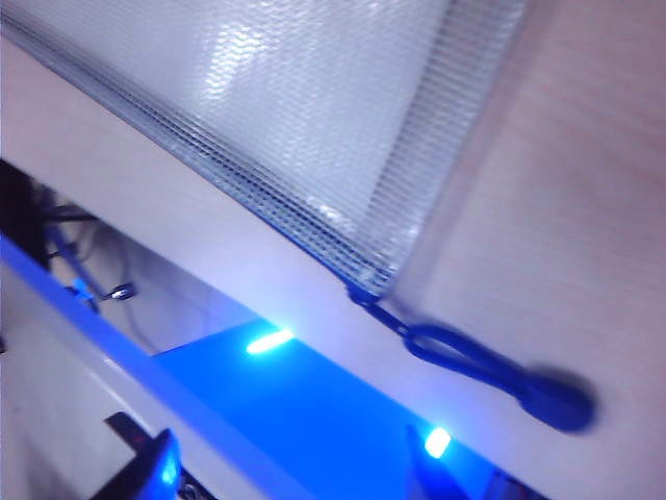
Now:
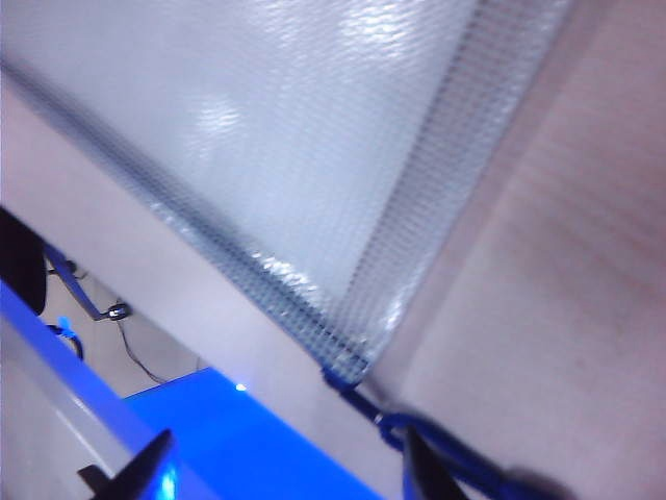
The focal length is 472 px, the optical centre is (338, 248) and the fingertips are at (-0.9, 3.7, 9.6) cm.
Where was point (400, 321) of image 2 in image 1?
[420, 233]
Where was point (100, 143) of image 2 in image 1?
[109, 89]
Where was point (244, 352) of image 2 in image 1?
[269, 283]
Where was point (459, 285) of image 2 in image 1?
[476, 194]
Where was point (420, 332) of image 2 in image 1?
[440, 246]
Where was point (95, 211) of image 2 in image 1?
[109, 159]
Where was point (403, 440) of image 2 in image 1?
[426, 348]
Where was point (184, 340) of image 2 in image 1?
[209, 280]
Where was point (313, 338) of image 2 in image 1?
[337, 256]
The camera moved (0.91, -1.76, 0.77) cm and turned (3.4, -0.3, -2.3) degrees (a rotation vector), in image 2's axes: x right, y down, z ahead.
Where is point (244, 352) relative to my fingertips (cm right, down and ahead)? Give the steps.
In image 1: (269, 283)
Lens distortion: small
Without the rotation = (269, 283) rotated by (-3.4, 0.3, 2.3) degrees = (269, 309)
Disparity in y = 309 − 352 = -43 px
Pixels from centre = 309 − 248 = 61 px
Depth = (focal length × move down − pixels from centre × move ahead) ÷ disparity = (472 × (-1.76) − 61 × 0.77) ÷ (-43) = (-830.72 − 46.97) ÷ (-43) = -877.69 ÷ (-43) = 20.4 cm
Right of the camera = (x − centre x) × depth ÷ focal length = (244 − 338) × 20.4 ÷ 472 = -4.1 cm
Down from the camera = (y − centre y) × depth ÷ focal length = (352 − 248) × 20.4 ÷ 472 = 4.5 cm
Offset = (right, down, depth) − fingertips = (-4.1, 4.5, 20.4) − (-0.9, 3.7, 9.6) = (-3.2, 0.8, 10.8) cm
Between the fingers? no
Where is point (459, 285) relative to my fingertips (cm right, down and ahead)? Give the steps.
In image 1: (476, 194)
Lens distortion: small
Without the rotation = (476, 194) rotated by (-3.4, 0.3, 2.3) degrees = (480, 228)
Disparity in y = 228 − 285 = -57 px
Pixels from centre = 228 − 248 = -20 px
Depth = (focal length × move down − pixels from centre × move ahead) ÷ disparity = (472 × (-1.76) − (-20) × 0.77) ÷ (-57) = (-830.72 − (-15.4)) ÷ (-57) = -815.32 ÷ (-57) = 14.3 cm
Right of the camera = (x − centre x) × depth ÷ focal length = (459 − 338) × 14.3 ÷ 472 = 3.7 cm
Down from the camera = (y − centre y) × depth ÷ focal length = (285 − 248) × 14.3 ÷ 472 = 1.1 cm
Offset = (right, down, depth) − fingertips = (3.7, 1.1, 14.3) − (-0.9, 3.7, 9.6) = (4.6, -2.6, 4.7) cm
Between the fingers? no
